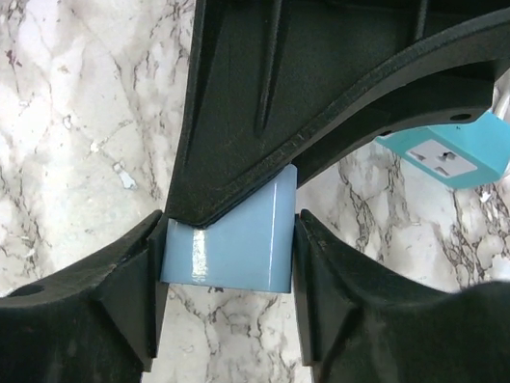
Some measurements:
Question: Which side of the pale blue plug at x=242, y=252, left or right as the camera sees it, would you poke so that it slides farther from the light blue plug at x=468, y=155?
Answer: Right.

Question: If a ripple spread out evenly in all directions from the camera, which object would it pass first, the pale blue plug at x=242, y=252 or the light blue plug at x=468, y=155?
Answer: The pale blue plug.

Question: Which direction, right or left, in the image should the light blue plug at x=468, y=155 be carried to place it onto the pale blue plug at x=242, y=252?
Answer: Left.

